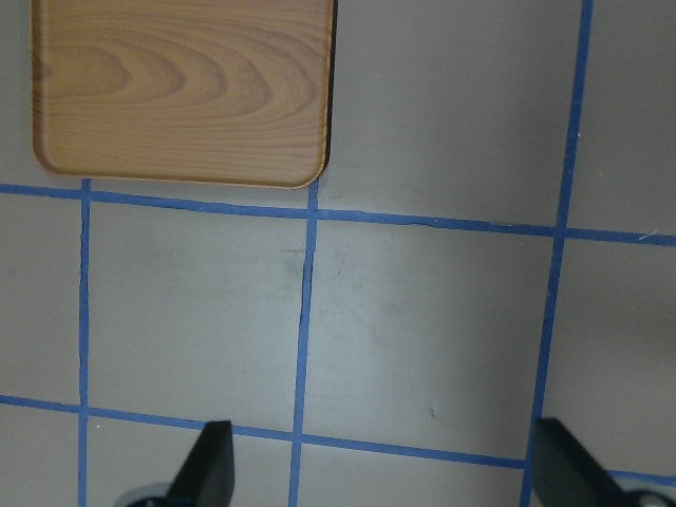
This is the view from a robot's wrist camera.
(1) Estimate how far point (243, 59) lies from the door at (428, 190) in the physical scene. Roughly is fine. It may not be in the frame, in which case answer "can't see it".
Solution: can't see it
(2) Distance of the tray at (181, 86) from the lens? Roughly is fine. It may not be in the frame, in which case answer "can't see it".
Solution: about 49cm
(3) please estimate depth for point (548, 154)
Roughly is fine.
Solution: about 46cm
